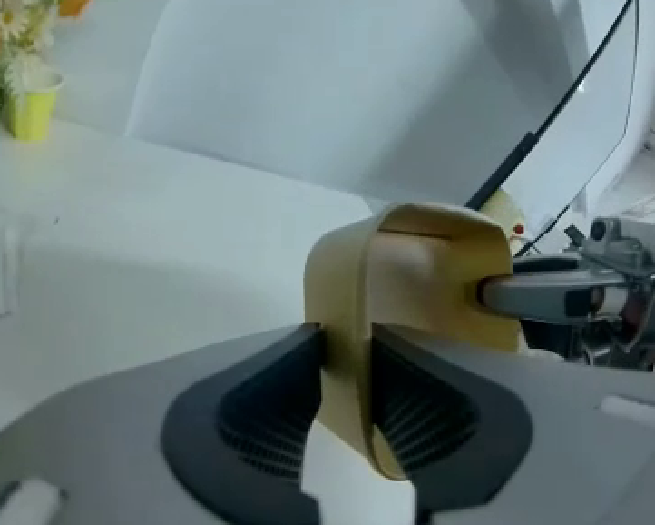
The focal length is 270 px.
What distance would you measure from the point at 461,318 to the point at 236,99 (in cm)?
58.9

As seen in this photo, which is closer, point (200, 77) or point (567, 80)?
point (200, 77)

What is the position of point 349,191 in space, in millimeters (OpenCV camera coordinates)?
(74, -240, 908)

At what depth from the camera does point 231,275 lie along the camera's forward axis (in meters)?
0.32

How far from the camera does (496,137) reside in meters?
0.97

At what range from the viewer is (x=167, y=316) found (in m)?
0.25

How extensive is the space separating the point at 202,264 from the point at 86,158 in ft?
0.69

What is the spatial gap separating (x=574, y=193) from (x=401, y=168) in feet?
3.60

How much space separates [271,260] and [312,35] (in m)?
0.48

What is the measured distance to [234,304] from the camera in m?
0.30

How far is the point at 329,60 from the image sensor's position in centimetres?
50.4

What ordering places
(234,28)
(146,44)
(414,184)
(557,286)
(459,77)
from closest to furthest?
(557,286) → (146,44) → (234,28) → (459,77) → (414,184)

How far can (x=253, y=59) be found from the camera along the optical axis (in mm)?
448

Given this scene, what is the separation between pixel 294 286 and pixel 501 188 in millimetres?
604

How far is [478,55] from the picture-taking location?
0.60 m

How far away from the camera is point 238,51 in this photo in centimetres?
42.5

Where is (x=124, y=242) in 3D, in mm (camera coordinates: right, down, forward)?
(-215, -10, 256)

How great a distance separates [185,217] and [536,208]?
1257mm

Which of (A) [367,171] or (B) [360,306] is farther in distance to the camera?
(A) [367,171]

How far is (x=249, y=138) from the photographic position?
60.9 cm

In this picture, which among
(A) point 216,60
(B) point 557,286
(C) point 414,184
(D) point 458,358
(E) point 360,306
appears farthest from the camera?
(C) point 414,184

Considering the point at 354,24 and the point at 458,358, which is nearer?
the point at 458,358

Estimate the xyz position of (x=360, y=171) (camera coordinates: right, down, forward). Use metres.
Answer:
(0.107, -0.292, 0.846)
